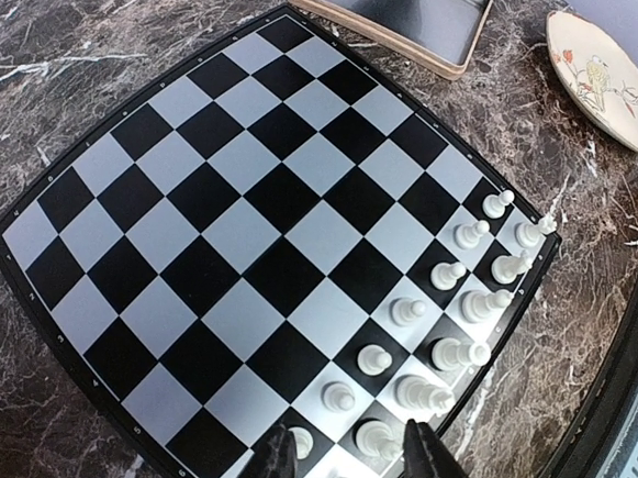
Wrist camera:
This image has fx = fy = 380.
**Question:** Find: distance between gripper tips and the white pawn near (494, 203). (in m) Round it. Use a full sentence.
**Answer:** Right now, the white pawn near (494, 203) is 0.19 m from the gripper tips.

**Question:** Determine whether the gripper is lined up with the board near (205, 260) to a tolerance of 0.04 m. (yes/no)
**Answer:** No.

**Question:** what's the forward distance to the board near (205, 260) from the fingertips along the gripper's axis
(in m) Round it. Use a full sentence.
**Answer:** For the fingertips to be even with the board near (205, 260), the arm must advance 0.11 m.

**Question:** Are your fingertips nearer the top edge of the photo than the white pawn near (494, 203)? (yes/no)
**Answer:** No.

